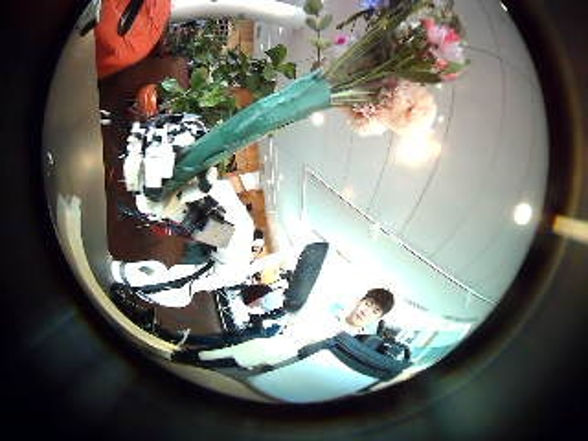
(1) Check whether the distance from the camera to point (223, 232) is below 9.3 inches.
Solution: Yes
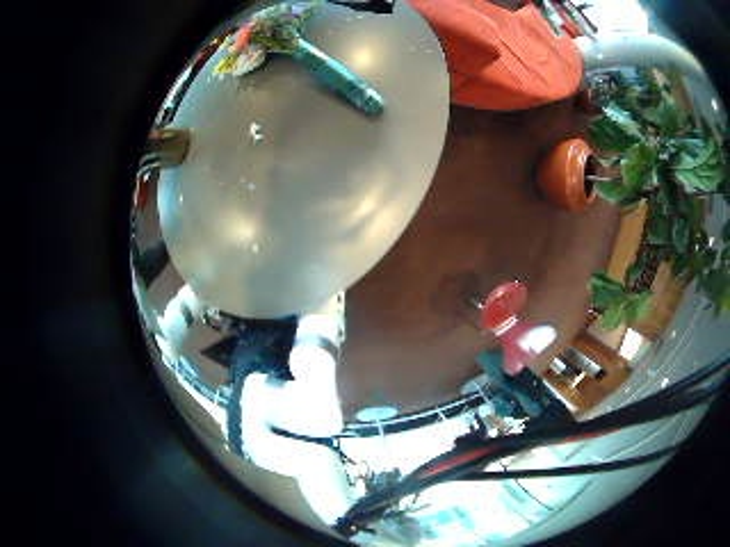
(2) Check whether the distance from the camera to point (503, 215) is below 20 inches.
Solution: No
